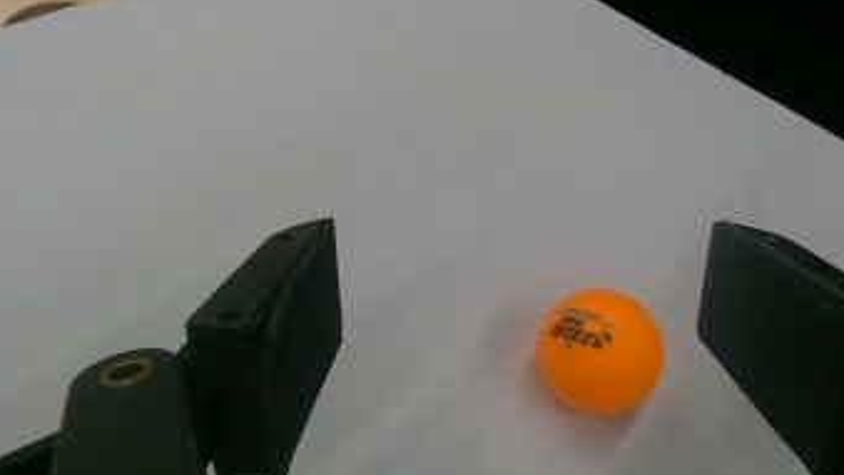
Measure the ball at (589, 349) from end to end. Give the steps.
Physical size ~ 3.8 cm
Edge pixels: (537, 336), (661, 367)
Size in the image = sqrt((661 - 537)**2 + (367 - 336)**2) = 128 px
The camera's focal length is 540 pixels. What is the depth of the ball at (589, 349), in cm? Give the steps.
Depth = focal length * physical size / size in the image = 540 * 3.8 / 128 = 16.0 cm
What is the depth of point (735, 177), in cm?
26.7
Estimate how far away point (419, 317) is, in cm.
19.4
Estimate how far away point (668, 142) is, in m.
0.27
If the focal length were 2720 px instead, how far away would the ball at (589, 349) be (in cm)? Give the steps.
Depth = focal length * physical size / size in the image = 2720 * 3.8 / 128 = 80.8 cm
